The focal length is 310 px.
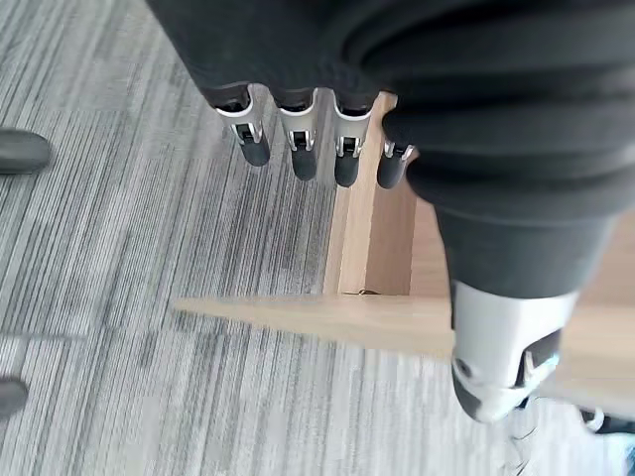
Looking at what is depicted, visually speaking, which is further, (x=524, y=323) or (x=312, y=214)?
(x=312, y=214)

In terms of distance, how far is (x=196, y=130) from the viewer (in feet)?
2.137

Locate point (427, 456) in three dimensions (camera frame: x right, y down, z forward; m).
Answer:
(0.365, 0.727, 1.125)

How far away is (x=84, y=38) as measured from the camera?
1.749 ft

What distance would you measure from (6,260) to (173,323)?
25.6 centimetres

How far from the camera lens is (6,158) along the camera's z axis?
0.417m

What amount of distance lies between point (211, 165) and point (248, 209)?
0.398 ft

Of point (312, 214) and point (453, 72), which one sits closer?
point (453, 72)

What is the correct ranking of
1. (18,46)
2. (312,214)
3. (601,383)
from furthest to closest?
1. (312,214)
2. (18,46)
3. (601,383)

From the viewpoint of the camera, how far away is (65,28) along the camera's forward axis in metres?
0.515

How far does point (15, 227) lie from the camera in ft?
1.491

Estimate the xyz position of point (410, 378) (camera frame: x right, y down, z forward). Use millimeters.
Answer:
(299, 436, 1102)

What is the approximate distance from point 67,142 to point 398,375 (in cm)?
105.0

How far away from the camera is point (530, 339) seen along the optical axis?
64 millimetres

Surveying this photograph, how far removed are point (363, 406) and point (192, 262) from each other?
65.2cm

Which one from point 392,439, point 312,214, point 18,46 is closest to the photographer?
point 18,46

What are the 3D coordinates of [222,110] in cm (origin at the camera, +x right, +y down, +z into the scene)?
(-4.2, -5.9, 12.7)

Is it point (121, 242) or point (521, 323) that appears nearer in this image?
point (521, 323)

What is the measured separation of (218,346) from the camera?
641 millimetres

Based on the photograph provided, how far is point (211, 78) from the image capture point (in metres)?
0.085

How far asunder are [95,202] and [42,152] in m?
0.098

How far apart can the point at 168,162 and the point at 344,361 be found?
670 mm

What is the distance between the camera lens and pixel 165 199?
1.957 ft
